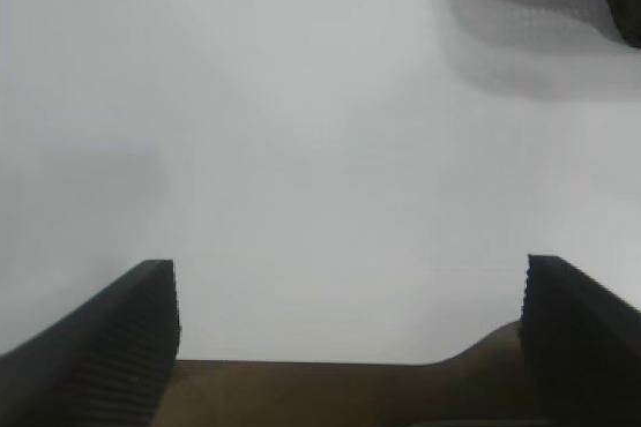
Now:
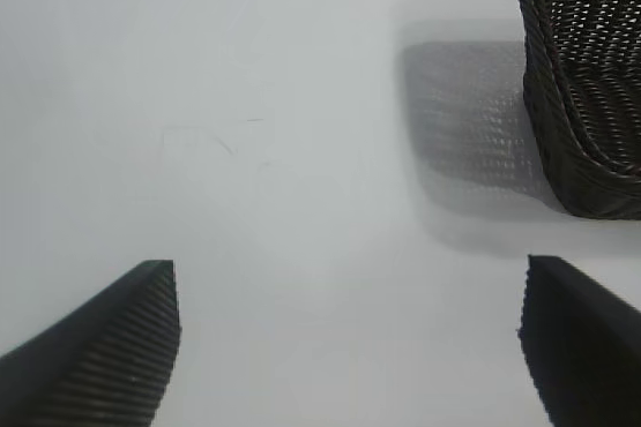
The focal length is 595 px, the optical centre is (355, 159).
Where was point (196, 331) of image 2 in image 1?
[189, 186]
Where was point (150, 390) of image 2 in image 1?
on the gripper
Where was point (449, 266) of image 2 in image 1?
[478, 111]
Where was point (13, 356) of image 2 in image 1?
on the gripper
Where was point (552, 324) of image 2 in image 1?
on the gripper
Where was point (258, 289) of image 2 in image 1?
[255, 137]
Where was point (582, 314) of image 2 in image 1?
on the gripper
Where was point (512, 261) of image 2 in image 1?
[552, 105]
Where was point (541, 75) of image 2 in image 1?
out of view
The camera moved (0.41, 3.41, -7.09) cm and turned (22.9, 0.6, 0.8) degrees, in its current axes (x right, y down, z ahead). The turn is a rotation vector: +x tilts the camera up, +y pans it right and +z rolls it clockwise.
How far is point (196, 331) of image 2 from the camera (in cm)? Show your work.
Match in image 1: (189, 186)
Lens distortion: small
Corrected for the turn = (189, 186) rotated by (-22.9, -0.6, -0.8) degrees = (166, 446)
Parallax in y = 446 - 331 = 115 px
Pixels from centre = 446 - 159 = 287 px
Depth = (focal length * move down - pixels from centre * move ahead) / parallax = (595 * 3.41 - 287 * (-7.09)) / 115 = (2028.95 - (-2034.83)) / 115 = 4063.78 / 115 = 35.3 cm
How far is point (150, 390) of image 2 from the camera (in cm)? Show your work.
Match in image 1: it moves with the camera, so can't triangulate
Depth ~ 10.7 cm
